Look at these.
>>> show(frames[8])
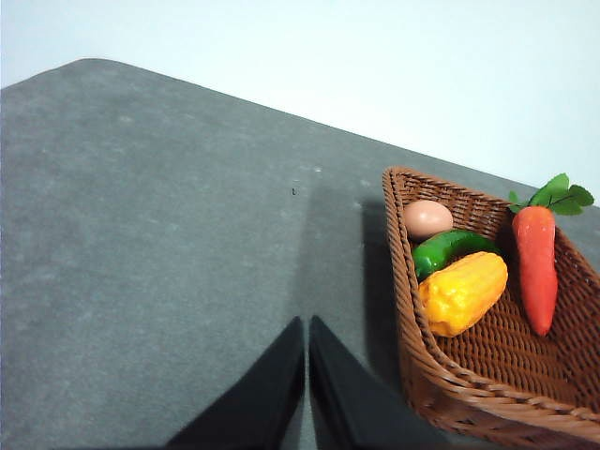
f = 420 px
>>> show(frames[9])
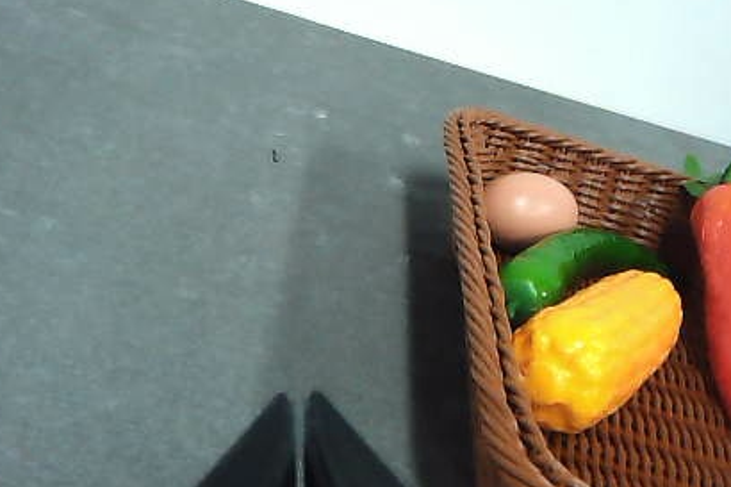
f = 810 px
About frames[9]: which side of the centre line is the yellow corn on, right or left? right
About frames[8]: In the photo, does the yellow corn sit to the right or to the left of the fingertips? right
